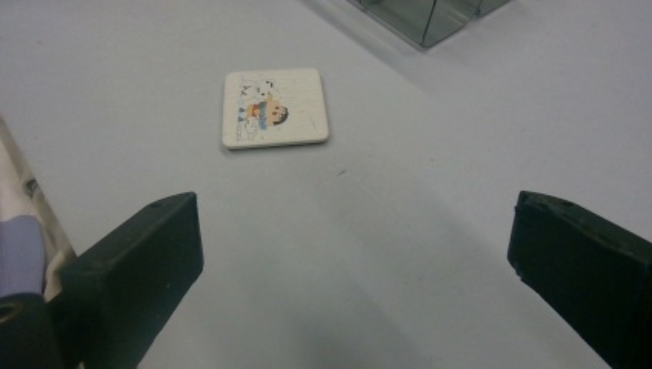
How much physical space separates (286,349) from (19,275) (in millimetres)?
122

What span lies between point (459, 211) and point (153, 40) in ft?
0.73

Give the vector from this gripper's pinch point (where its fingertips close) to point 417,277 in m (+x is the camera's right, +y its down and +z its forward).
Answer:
(0.032, 0.036, 0.037)

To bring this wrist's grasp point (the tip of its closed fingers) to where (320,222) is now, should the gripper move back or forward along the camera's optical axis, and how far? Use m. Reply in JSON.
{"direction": "forward", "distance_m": 0.050}

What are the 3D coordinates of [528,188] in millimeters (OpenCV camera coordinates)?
(107, 2, 175)

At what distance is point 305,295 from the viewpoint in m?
0.14

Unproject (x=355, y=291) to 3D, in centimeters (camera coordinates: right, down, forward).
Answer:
(1.3, 4.7, 14.6)

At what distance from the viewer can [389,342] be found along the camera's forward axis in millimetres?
136

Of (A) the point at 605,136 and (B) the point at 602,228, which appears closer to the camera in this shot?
(B) the point at 602,228

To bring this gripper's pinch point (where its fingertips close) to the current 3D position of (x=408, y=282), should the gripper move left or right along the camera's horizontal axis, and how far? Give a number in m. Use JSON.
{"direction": "right", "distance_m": 0.028}

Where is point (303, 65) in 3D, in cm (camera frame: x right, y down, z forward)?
(-1.4, -7.7, 21.7)

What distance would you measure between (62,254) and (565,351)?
222mm

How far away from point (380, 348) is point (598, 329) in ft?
0.28

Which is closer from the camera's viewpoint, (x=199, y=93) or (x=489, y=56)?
(x=199, y=93)

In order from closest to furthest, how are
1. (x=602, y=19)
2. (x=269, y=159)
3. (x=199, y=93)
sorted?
(x=269, y=159) → (x=199, y=93) → (x=602, y=19)

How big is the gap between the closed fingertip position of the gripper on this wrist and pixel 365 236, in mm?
51

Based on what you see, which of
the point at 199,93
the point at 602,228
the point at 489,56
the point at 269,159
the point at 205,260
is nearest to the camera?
the point at 602,228

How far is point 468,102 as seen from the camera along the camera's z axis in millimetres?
204

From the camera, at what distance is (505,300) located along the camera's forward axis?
0.15m

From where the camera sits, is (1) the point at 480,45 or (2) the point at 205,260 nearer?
(2) the point at 205,260

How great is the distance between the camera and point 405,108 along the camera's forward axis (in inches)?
7.90

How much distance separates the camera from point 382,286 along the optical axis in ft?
0.48

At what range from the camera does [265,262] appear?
0.15m

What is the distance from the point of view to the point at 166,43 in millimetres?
225

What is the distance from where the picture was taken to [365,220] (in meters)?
0.16

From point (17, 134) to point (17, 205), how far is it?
0.154 ft

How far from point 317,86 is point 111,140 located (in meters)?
0.12
